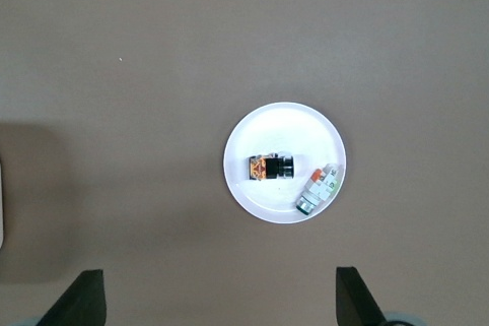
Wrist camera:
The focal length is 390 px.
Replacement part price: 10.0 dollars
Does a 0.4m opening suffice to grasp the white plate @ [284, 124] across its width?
yes
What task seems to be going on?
A gripper seems to be picking up or placing small items on a plate.
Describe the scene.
A round white plate sits on a plain grey-brown surface with two small objects on it, one black and orange and the other mostly white with an orange-red part. Two dark gripper fingers show at the bottom of the view. Part of a white object is just visible at the left edge.
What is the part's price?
10.0 dollars
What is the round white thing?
A plate
